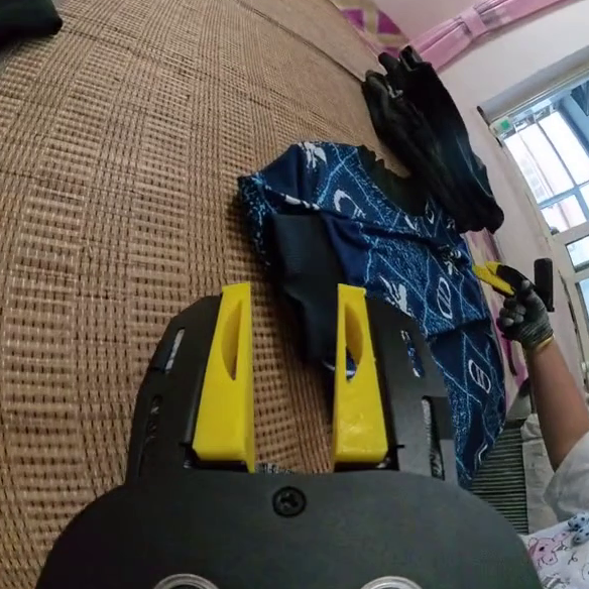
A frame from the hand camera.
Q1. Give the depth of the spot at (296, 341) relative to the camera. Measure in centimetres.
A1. 25.5 cm

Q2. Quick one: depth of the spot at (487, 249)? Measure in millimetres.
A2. 1190 mm

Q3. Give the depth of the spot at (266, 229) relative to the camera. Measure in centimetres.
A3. 24.8 cm

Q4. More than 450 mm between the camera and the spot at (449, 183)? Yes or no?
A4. Yes

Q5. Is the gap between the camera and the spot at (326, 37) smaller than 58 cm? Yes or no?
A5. No

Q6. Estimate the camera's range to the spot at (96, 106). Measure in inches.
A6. 7.0 in

